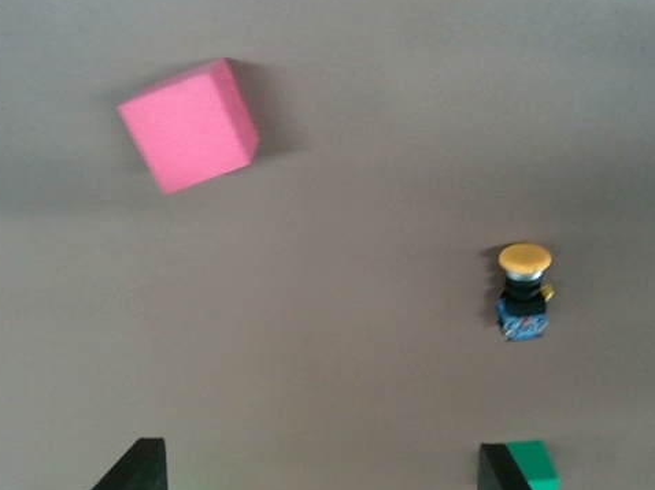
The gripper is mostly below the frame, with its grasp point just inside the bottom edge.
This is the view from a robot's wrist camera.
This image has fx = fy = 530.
Question: Please identify which of the pink cube @ (192, 129) and the green cube @ (530, 453) is closest to the gripper fingertips. Answer in JSON.
Answer: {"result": "pink cube"}

